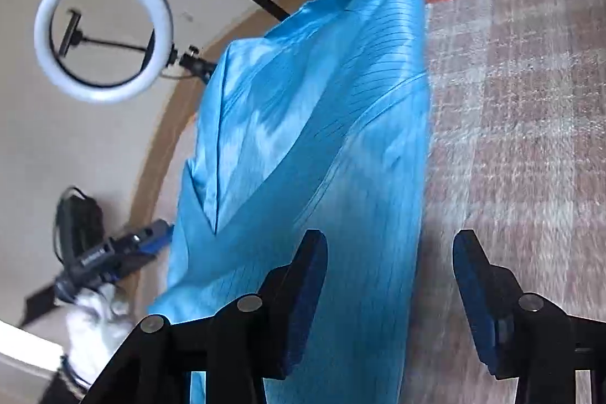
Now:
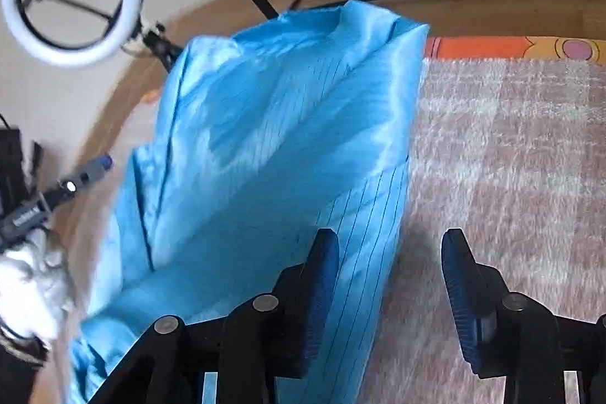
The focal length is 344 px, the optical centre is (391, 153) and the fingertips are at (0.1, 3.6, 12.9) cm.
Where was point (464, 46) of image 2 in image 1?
out of view
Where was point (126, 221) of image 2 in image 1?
[188, 213]
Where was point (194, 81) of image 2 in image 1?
[236, 78]
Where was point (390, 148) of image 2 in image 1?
[409, 62]
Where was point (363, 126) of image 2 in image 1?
[383, 52]
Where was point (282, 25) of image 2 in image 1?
[305, 15]
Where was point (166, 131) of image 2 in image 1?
[215, 126]
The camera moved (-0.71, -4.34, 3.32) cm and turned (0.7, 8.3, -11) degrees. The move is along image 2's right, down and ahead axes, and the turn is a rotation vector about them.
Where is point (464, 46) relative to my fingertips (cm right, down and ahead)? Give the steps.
In image 1: out of view, so can't triangulate
Estimated depth ≈ 19.2 cm
Right of the camera ≈ 4.3 cm
Down from the camera ≈ -6.3 cm
Offset = (right, down, depth) - fingertips = (4.3, -6.3, 19.2) - (0.1, 3.6, 12.9) = (4.2, -9.9, 6.3) cm
Between the fingers? no
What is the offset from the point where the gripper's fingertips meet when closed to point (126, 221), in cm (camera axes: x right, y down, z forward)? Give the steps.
In image 1: (188, 213)
Lens distortion: too large to triangulate
Estimated depth ≈ 23.5 cm
Right of the camera ≈ -23.7 cm
Down from the camera ≈ 6.1 cm
Offset = (right, down, depth) - fingertips = (-23.7, 6.1, 23.5) - (0.1, 3.6, 12.9) = (-23.8, 2.5, 10.6) cm
Between the fingers? no
